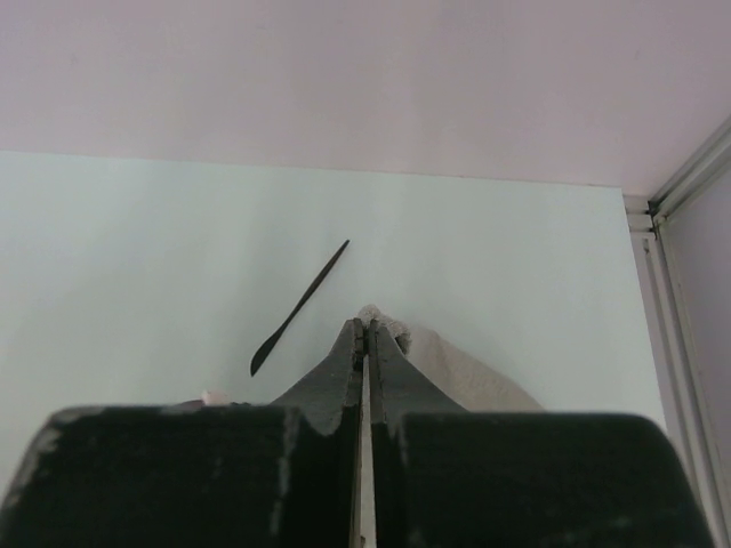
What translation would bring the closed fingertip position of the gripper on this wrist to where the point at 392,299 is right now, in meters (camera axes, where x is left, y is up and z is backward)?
(-0.028, -0.011, -0.417)

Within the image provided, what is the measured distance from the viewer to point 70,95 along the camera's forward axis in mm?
563

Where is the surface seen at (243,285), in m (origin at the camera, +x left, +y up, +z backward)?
(0.164, -0.011, -0.577)

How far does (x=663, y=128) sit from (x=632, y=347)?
0.876 feet

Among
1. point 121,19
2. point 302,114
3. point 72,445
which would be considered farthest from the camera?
point 302,114

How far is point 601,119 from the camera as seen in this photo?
1.727 ft

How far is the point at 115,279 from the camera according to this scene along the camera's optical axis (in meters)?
0.583

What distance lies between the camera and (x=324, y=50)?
1.562 feet

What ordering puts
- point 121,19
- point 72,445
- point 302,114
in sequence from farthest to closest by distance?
1. point 302,114
2. point 121,19
3. point 72,445

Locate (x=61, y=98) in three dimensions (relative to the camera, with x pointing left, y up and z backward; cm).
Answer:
(39.9, 23.0, -56.9)

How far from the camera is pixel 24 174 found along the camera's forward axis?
0.661 meters

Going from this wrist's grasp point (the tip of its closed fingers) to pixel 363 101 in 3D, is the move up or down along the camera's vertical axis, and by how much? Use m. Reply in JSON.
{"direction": "up", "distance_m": 0.228}

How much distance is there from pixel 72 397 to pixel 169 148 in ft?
1.161

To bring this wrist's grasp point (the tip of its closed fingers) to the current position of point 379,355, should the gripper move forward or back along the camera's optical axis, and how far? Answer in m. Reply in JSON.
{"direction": "back", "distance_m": 0.042}

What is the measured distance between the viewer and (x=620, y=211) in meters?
0.614

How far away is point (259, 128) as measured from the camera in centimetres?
58.9

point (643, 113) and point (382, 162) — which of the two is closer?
point (643, 113)

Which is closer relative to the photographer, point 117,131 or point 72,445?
point 72,445

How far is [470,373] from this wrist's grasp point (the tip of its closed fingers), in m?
0.391

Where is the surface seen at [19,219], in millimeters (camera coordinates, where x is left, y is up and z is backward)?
(498, 82, -626)

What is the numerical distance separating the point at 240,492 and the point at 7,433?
0.641 metres

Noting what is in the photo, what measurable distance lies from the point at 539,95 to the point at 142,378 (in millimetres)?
567

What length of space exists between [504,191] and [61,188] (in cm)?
64.3

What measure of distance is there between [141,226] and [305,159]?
9.74 inches

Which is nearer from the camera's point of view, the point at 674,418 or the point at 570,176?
the point at 674,418

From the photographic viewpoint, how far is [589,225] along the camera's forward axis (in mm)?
605

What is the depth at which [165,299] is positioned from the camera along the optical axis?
22.45 inches
